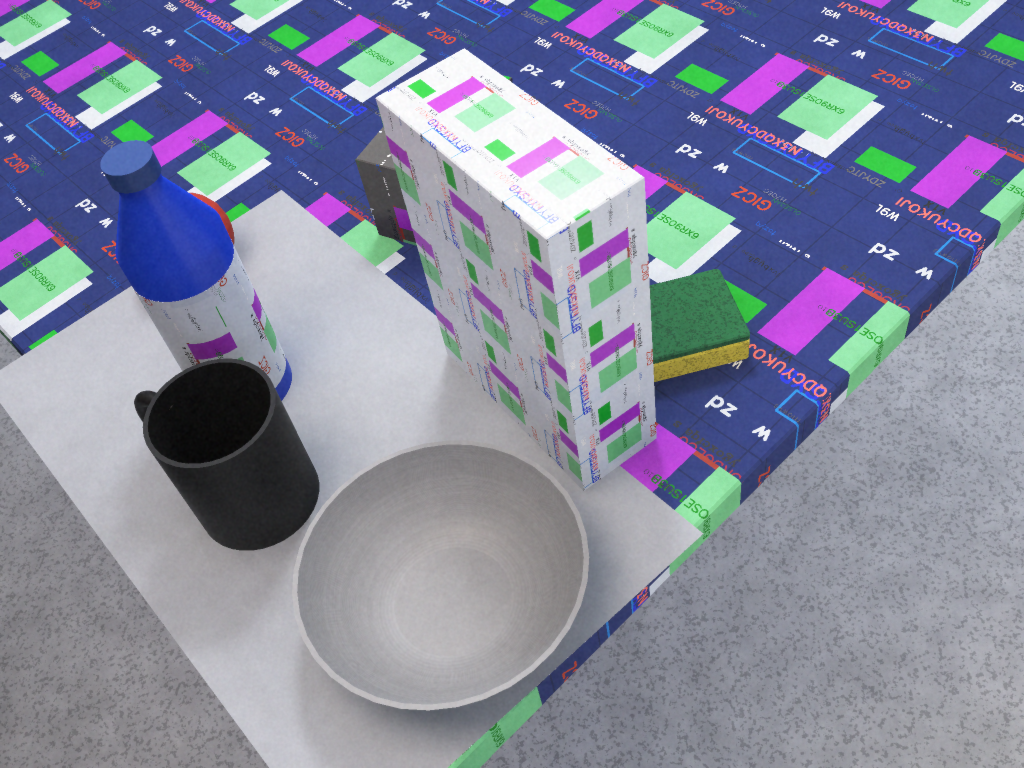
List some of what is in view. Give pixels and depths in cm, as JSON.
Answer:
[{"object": "bowl", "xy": [440, 575], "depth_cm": 64.8}, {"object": "bottle", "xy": [187, 269], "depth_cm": 63.5}]

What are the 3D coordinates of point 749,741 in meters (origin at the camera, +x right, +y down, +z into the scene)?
(0.307, 0.462, 1.392)

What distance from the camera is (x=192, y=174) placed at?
92.3 cm

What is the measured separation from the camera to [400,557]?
0.66 metres

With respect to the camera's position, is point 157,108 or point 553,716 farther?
point 553,716

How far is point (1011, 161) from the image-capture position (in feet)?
2.64

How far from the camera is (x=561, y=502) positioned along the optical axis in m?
0.62

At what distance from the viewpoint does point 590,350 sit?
1.912 ft

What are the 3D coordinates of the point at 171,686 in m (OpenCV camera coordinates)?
(-0.489, 0.434, 1.547)

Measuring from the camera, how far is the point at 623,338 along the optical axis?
23.47 inches

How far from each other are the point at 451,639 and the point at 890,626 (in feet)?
3.34

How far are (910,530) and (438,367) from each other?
1031 millimetres

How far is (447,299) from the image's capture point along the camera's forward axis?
0.69m

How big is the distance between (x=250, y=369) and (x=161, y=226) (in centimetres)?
9.8

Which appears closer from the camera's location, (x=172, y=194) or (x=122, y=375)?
(x=172, y=194)

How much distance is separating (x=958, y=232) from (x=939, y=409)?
38.21 inches

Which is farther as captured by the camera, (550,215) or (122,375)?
(122,375)

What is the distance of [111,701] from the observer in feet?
5.07
